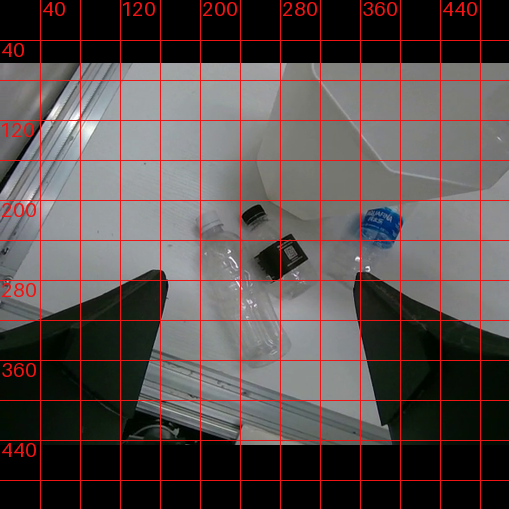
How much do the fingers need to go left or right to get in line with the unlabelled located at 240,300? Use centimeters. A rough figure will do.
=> 3 to the left
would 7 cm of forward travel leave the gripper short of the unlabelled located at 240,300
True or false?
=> True
